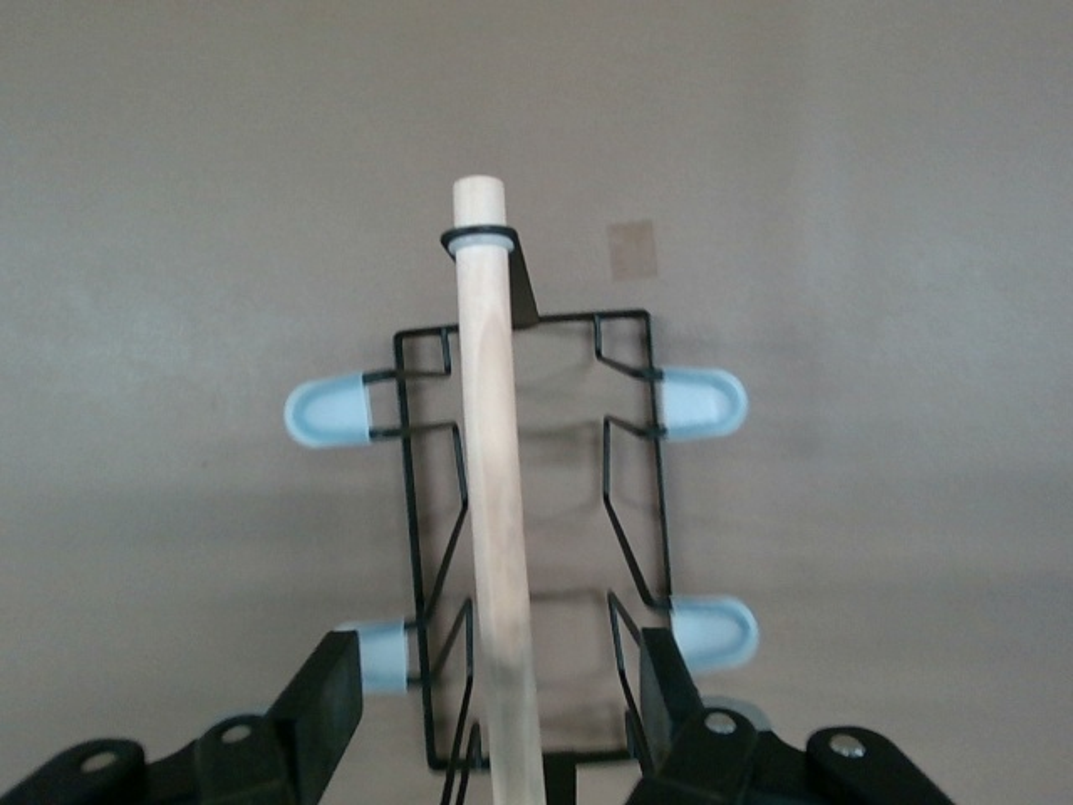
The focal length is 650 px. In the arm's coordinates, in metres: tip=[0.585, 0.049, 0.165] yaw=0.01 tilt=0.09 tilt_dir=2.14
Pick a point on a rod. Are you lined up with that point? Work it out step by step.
Rod: at (497, 503)
Spot straight below the gripper: (500, 655)
Offset right in the picture: about 0.001 m
Offset up in the picture: about 0.039 m
Picture right, in the arm's axes = (cos(yaw), sin(yaw)) = (cos(0.01), sin(0.01)) = (1.000, 0.010)
Picture up, in the arm's axes = (-sin(yaw), cos(yaw)) = (-0.010, 1.000)
Move = offset right * picture right + offset up * picture up = 0.001 * (1.000, 0.010) + 0.039 * (-0.010, 1.000) = (0.001, 0.039) m
Goal = tip + move = (0.585, 0.049) + (0.001, 0.039) = (0.586, 0.088) m
Distance to move = sqrt(0.001^2 + 0.039^2) = 0.039 m
Lined up (within 0.02 m)? 0.039 >= 0.02, so no
